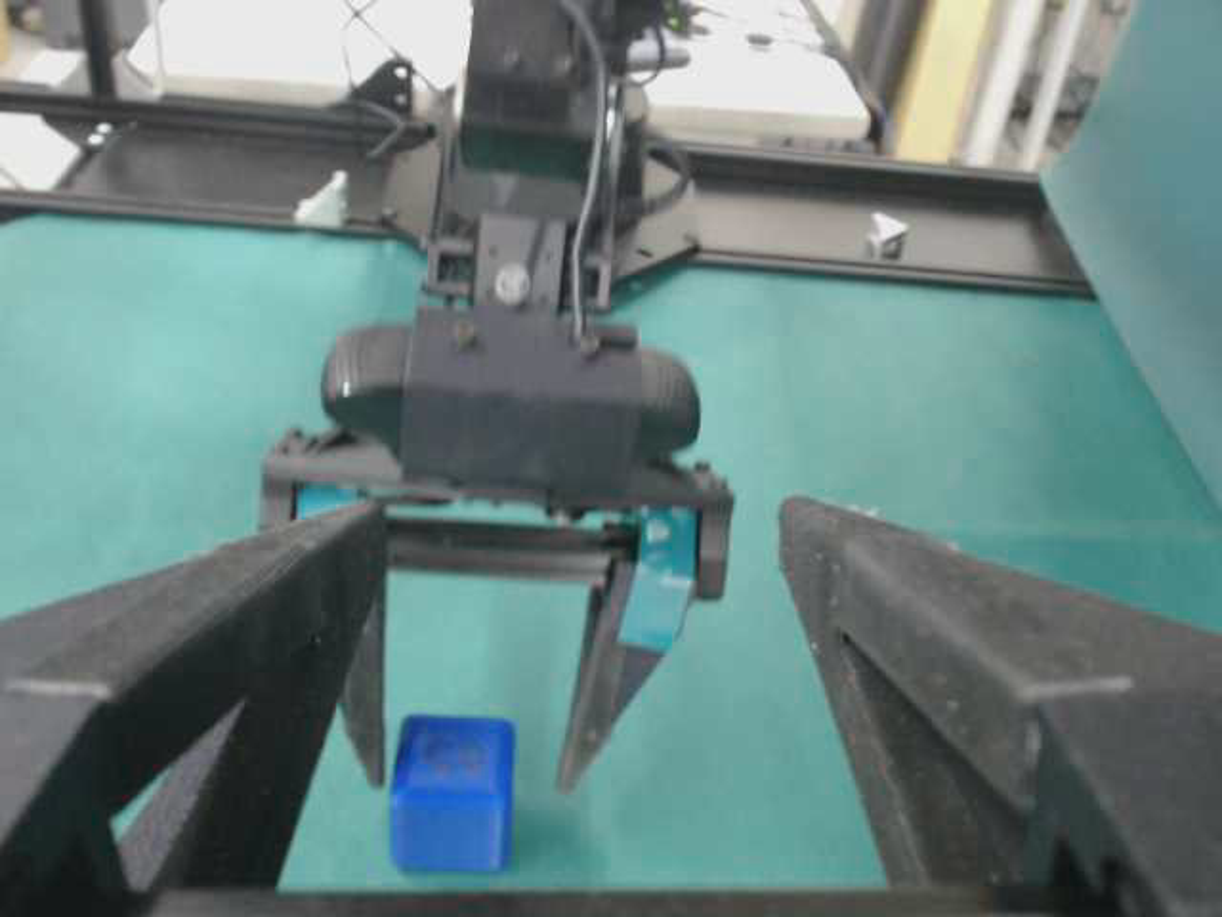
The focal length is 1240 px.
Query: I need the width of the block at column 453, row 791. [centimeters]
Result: 4 cm
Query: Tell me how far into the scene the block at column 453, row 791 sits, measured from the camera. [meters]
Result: 0.38 m
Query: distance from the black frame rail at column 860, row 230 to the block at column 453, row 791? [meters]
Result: 0.55 m
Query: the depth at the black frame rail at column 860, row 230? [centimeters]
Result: 82 cm
